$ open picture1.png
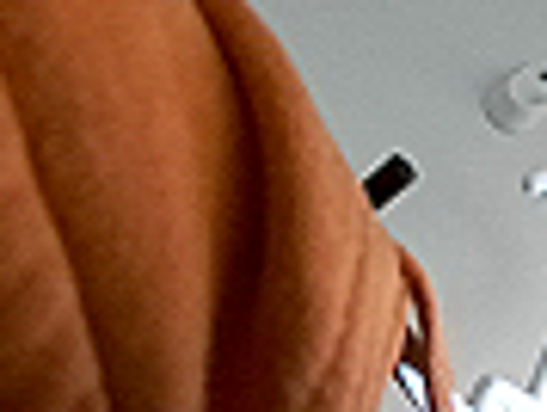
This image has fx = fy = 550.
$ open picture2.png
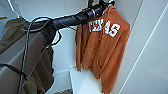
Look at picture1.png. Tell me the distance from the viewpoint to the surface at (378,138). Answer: 228 millimetres
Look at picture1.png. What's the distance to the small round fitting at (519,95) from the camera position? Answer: 234 millimetres
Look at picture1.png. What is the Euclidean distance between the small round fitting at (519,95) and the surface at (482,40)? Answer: 40 millimetres
